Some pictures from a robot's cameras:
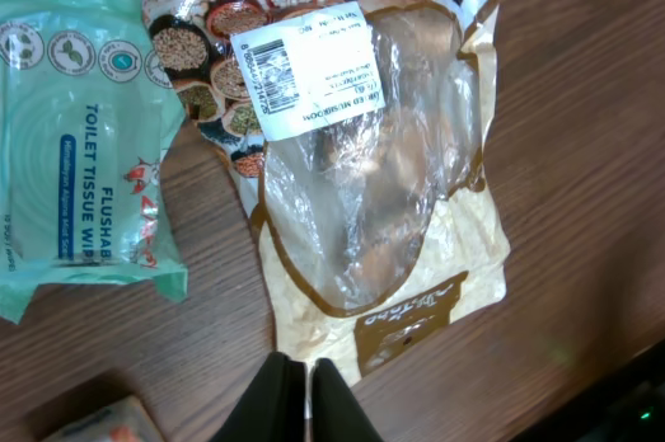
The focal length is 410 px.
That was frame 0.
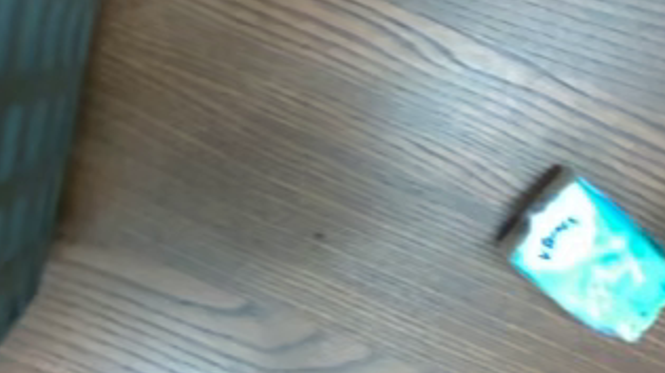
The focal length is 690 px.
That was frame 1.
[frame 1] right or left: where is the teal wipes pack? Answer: right
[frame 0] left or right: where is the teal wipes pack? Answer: left
